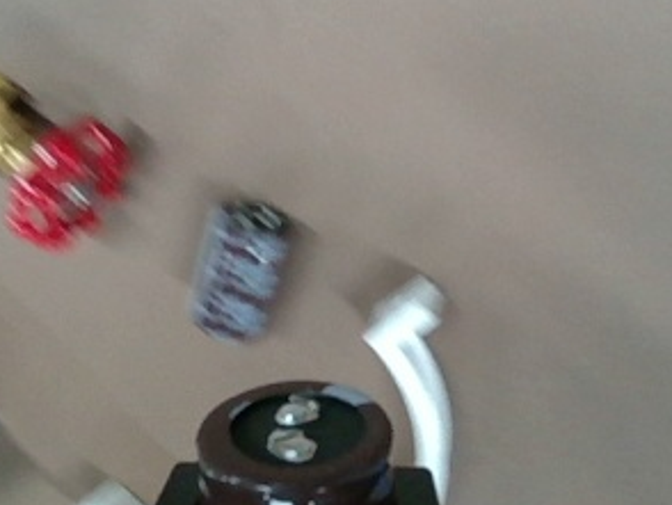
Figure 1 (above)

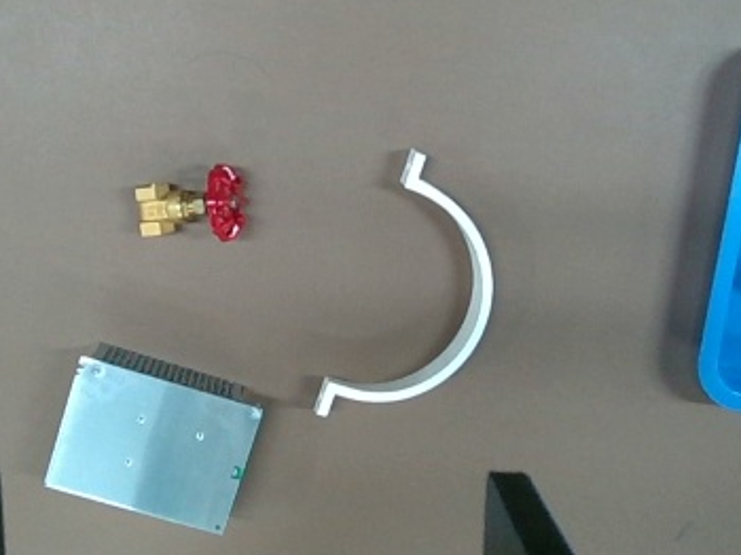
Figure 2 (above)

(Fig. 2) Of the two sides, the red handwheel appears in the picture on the left.
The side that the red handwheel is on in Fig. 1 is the left.
